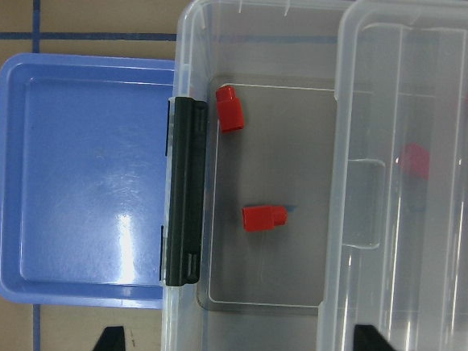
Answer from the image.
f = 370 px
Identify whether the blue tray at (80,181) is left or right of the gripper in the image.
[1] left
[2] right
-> [1] left
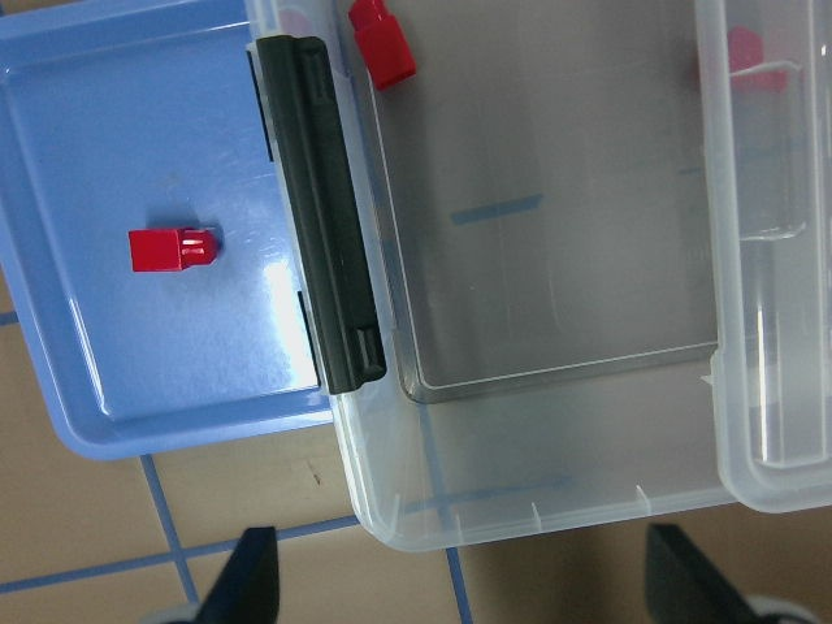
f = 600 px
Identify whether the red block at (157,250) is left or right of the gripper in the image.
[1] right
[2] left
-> [2] left
